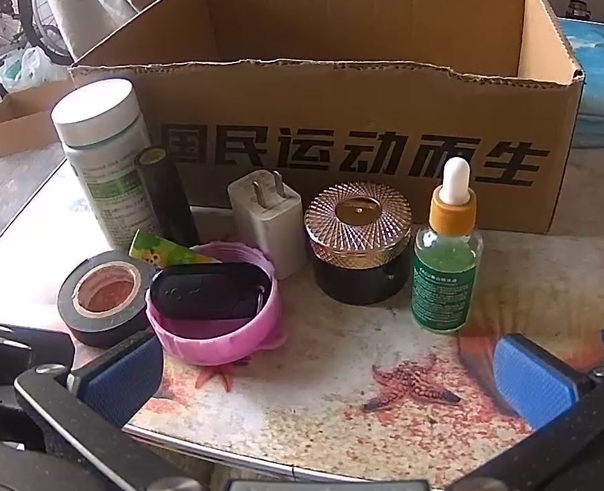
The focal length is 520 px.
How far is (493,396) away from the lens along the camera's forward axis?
0.238 metres

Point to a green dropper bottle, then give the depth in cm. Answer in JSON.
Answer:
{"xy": [446, 264], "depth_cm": 23.5}

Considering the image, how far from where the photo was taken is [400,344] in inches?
10.58

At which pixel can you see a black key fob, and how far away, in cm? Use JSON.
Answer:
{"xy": [208, 292], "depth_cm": 27.9}

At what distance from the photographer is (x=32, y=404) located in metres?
0.077

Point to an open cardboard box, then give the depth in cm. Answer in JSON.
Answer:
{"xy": [355, 153], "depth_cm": 29.9}

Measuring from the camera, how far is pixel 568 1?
4.762 ft

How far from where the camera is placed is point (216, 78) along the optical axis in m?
0.283

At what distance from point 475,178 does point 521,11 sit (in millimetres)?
222

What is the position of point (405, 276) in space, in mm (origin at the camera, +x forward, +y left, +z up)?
(291, -58, -17)

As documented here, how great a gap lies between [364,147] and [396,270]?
7.3cm

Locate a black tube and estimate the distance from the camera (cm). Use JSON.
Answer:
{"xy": [167, 196], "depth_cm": 29.3}

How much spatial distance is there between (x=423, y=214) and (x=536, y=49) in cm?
16.7

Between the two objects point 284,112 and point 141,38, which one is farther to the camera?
point 141,38

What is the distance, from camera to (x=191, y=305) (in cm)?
28.1

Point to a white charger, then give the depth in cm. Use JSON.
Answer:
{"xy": [268, 222], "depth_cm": 28.2}

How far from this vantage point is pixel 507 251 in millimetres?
304

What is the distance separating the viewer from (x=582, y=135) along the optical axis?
1.263 ft

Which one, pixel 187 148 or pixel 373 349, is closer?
pixel 373 349

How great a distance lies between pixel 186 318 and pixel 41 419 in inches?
8.20

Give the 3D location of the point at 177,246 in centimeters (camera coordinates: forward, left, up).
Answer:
(28.9, 7.0, -0.1)

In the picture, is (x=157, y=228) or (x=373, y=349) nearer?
(x=373, y=349)

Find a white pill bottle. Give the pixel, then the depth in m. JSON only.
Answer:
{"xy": [105, 160], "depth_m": 0.287}
